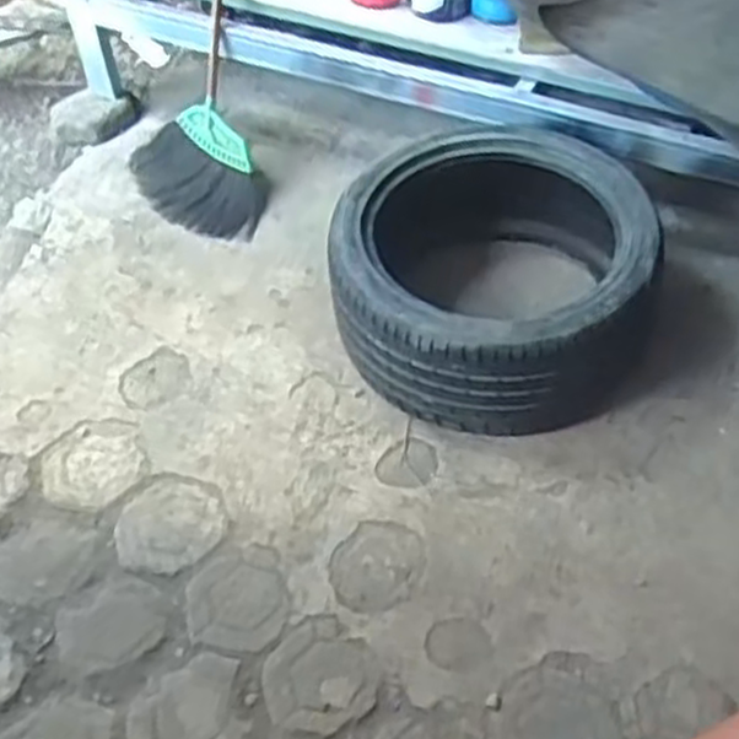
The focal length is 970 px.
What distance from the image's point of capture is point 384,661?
4.981 feet

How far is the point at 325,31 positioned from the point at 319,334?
26.08 inches

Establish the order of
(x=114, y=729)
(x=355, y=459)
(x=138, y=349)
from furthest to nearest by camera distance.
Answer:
(x=138, y=349), (x=355, y=459), (x=114, y=729)

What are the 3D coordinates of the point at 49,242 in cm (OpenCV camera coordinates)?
(-68.8, -27.5, 221.2)

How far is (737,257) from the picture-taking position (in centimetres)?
202.2

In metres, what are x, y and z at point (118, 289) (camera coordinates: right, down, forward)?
(-0.518, -0.167, 2.107)

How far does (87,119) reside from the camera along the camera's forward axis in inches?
97.31

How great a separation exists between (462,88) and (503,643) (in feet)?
3.668

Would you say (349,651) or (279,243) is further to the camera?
(279,243)

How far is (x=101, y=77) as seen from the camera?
8.146 feet

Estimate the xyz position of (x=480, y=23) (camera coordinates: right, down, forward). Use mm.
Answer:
(234, -716, 2018)

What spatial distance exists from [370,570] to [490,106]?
3.228 feet

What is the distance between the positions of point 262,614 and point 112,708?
0.847 feet

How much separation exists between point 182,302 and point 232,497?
0.518m

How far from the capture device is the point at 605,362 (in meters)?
1.708

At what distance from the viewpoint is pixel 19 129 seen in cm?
253.4

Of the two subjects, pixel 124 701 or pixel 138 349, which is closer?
pixel 124 701

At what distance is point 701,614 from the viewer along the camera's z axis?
1.512 metres

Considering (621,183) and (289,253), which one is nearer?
(621,183)

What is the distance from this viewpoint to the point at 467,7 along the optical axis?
6.657ft

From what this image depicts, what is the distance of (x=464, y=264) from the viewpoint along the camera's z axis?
2083 mm

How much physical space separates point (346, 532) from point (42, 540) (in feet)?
1.703

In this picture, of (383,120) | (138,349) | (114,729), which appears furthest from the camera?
(383,120)
